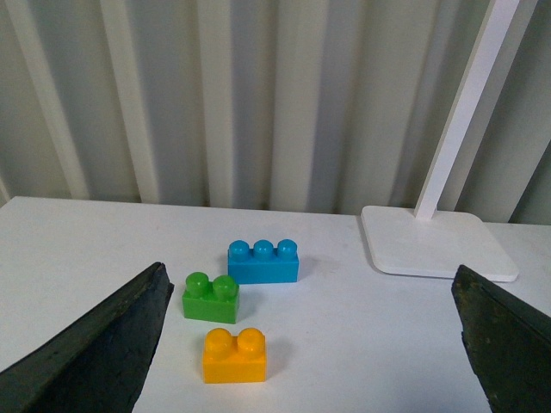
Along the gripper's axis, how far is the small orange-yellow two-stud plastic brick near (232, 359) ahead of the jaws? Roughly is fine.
14 centimetres

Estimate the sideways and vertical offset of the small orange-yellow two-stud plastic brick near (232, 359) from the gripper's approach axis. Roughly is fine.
left 5 centimetres and down 23 centimetres

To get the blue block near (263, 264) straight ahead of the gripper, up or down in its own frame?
down

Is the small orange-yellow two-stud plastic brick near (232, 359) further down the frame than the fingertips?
yes

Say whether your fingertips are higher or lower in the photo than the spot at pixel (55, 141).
lower

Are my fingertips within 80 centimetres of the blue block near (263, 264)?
yes

